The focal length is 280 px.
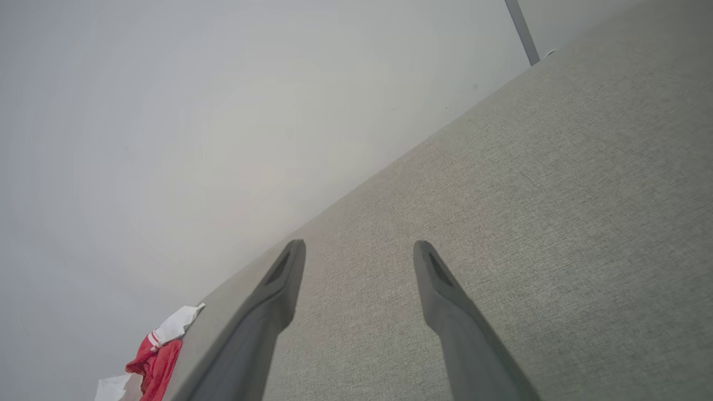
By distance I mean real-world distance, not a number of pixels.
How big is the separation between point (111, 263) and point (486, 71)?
1.126 metres

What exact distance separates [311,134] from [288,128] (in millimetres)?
49

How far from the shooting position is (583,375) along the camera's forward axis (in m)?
0.131

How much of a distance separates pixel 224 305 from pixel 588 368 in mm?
515

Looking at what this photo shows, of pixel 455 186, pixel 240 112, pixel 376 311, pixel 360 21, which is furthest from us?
pixel 240 112

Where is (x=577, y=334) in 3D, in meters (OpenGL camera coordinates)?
(0.118, -0.060, -0.142)

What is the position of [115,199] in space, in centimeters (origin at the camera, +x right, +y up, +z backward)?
(-61.8, 5.6, -68.6)

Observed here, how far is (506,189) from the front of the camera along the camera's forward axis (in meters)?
0.230

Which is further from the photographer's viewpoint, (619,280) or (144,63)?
(144,63)

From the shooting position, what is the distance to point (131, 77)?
519 millimetres

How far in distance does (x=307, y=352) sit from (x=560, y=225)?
235mm

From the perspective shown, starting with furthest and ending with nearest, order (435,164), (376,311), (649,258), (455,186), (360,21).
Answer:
(360,21) → (435,164) → (455,186) → (376,311) → (649,258)

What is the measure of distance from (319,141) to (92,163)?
0.549m

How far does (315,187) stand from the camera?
2.159ft

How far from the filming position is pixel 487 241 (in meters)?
0.209

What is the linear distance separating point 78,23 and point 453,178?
0.705 meters

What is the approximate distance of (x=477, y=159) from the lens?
0.280 metres

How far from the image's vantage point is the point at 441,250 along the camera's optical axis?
23.2 cm

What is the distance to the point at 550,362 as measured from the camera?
0.142 metres

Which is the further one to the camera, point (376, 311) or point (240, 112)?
point (240, 112)

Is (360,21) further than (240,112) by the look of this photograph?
No

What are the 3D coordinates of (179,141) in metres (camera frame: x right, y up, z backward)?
(-0.388, 0.175, -0.595)

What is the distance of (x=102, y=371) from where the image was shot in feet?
2.716
